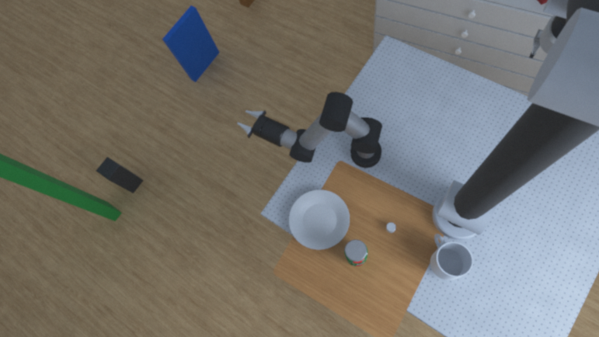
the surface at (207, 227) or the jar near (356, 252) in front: The jar near (356, 252).
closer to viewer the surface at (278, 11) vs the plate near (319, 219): The plate near (319, 219).
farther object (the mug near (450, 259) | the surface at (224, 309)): The surface at (224, 309).
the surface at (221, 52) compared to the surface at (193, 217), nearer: The surface at (193, 217).
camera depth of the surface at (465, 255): 1.07 m.
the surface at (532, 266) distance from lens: 1.09 m.
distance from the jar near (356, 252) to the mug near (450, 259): 0.29 m.
